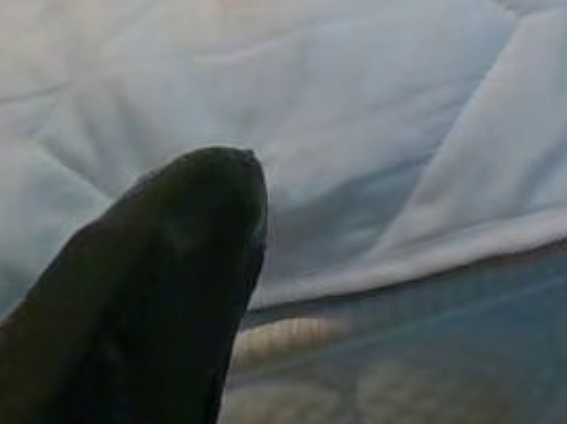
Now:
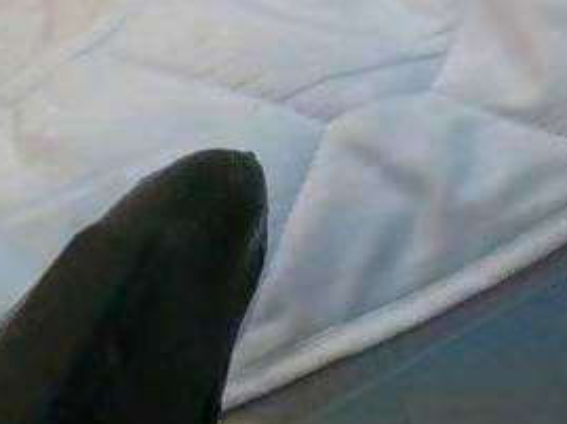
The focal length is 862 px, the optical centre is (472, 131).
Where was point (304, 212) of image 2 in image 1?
[484, 99]
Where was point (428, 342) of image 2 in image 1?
out of view
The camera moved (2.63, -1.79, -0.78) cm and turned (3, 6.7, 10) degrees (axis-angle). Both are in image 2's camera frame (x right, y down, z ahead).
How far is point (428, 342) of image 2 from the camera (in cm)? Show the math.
In image 1: out of view, so can't triangulate
Depth: about 27.2 cm
